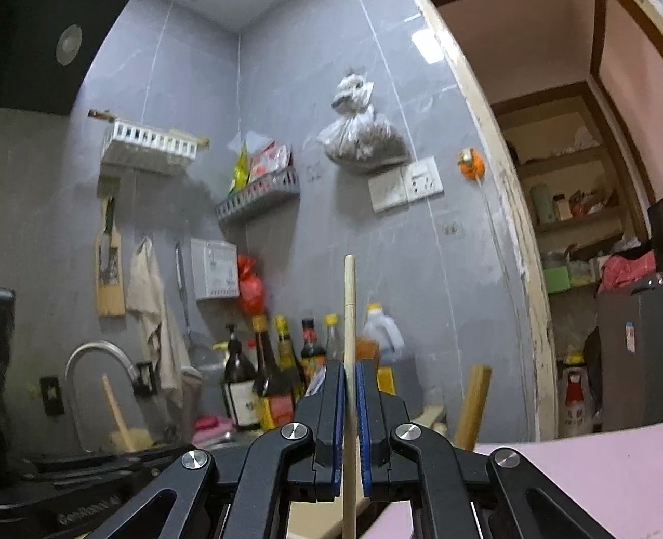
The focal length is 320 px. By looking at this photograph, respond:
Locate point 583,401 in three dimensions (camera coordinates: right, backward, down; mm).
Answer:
(1210, -1081, 617)

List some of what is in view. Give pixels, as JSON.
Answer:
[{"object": "pale chopstick", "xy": [349, 303]}]

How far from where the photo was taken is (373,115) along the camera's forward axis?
681 mm

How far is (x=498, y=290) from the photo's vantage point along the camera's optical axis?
586mm

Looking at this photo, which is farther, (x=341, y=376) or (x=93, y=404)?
(x=93, y=404)

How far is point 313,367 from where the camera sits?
2.461 feet

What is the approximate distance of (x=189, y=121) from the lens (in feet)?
2.952

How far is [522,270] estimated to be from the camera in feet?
1.851

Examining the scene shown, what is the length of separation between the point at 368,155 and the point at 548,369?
1.980 ft

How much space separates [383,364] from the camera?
0.617 m

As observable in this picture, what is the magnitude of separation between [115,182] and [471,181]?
855 mm

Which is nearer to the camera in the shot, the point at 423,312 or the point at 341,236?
the point at 423,312

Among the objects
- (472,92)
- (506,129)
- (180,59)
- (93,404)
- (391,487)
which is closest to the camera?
(391,487)

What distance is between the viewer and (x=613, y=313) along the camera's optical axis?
832mm

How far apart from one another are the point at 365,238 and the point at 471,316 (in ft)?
1.010

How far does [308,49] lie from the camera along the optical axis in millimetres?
909

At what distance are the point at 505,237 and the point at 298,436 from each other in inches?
24.96

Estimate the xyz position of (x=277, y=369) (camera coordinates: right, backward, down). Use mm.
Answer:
(-120, -675, 219)
